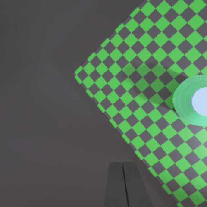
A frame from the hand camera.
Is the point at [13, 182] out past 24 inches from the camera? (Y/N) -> Y
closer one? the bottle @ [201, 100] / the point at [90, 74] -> bottle @ [201, 100]
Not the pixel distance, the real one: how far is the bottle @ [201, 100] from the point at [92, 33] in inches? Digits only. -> 39.9
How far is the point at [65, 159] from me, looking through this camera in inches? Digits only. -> 47.4
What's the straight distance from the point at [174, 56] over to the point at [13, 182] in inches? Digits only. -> 55.3
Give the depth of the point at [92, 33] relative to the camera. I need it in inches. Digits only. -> 43.7
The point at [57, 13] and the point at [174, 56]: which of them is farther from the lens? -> point at [57, 13]
